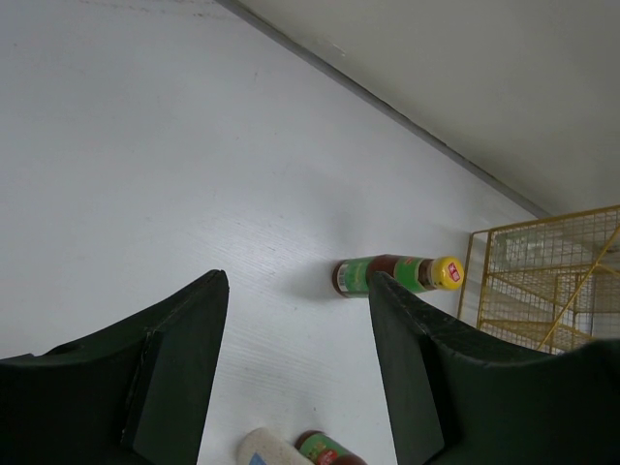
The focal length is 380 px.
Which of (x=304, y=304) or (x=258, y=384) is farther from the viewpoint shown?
(x=304, y=304)

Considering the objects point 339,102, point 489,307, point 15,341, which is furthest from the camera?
point 489,307

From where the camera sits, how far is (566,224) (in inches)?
21.18

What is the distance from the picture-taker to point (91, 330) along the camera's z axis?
379 mm

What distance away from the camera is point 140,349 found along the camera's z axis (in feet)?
0.249

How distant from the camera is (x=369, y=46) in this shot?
51.6 cm

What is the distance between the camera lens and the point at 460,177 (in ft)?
2.146

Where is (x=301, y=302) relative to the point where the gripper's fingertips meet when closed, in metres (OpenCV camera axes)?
(-0.008, 0.067, 0.339)

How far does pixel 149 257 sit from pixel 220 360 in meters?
0.142

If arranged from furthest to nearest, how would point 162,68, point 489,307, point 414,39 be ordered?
point 489,307 > point 414,39 > point 162,68

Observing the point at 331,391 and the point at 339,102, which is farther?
the point at 339,102

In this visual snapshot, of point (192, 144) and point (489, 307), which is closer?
point (192, 144)

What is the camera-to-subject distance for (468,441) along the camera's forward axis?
6.1 cm

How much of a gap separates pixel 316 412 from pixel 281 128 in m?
0.372

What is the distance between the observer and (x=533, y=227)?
1.882 ft

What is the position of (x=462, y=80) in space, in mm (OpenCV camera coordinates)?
(209, -219, 524)

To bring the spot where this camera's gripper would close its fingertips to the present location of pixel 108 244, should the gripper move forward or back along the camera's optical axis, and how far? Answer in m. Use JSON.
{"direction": "forward", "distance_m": 0.246}

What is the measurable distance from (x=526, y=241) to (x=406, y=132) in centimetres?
27.1

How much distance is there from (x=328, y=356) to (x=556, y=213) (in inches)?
23.27

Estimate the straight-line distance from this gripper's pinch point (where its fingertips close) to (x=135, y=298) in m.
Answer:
0.315

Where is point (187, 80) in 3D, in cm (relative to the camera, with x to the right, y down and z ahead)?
(-15.2, -19.0, 45.6)

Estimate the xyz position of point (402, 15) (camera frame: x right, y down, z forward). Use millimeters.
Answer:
(110, -271, 459)

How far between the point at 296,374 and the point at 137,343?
16.69 inches

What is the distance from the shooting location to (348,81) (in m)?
0.570

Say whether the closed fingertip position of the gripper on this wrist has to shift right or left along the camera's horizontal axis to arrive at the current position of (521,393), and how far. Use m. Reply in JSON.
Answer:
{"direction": "right", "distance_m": 0.031}

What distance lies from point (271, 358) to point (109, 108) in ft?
1.116

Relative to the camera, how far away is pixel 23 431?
1.96 inches
